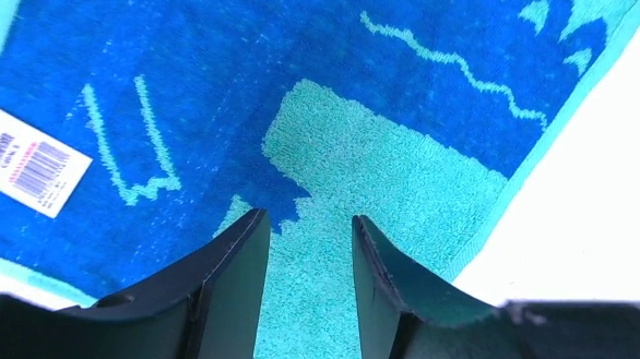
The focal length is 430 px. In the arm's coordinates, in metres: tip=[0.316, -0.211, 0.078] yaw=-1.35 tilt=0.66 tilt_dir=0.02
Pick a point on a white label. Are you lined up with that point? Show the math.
White label: pixel (27, 165)
Going straight down, the gripper lands at: (295, 177)
Offset right in the image: about -0.119 m
Offset up in the image: about 0.010 m
Image right, in the arm's axes = (cos(yaw), sin(yaw)) = (cos(-1.35), sin(-1.35)) = (0.219, -0.976)
Image up, in the arm's axes = (-sin(yaw), cos(yaw)) = (0.976, 0.219)
Move = offset right * image right + offset up * image up = -0.119 * (0.219, -0.976) + 0.010 * (0.976, 0.219) = (-0.016, 0.118) m
New position = tip + move = (0.316, -0.211) + (-0.016, 0.118) = (0.300, -0.093) m
Distance to move = sqrt((-0.016)^2 + 0.118^2) = 0.119 m
Lined up (within 0.02 m)? 0.119 >= 0.02, so no
